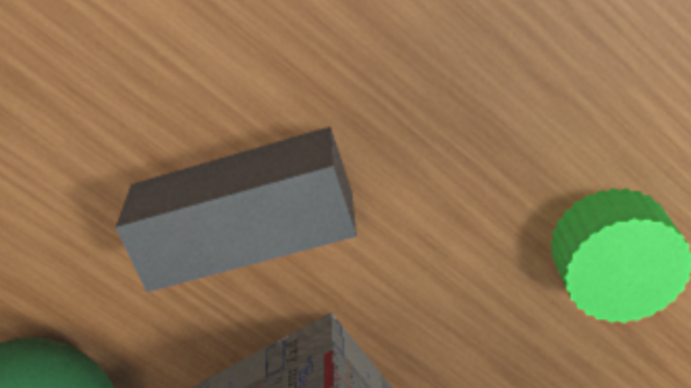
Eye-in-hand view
the block near 237,210 z-depth = 27 centimeters
the spot at pixel 274,19 depth value = 27 centimeters
the cap near 621,256 camera distance = 29 centimeters
the spot at pixel 40,252 depth estimate = 31 centimeters
depth of the spot at pixel 660,270 = 30 centimeters
camera range to the spot at pixel 171,71 = 28 centimeters
the spot at pixel 169,198 observed depth = 28 centimeters
the spot at pixel 154,196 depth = 28 centimeters
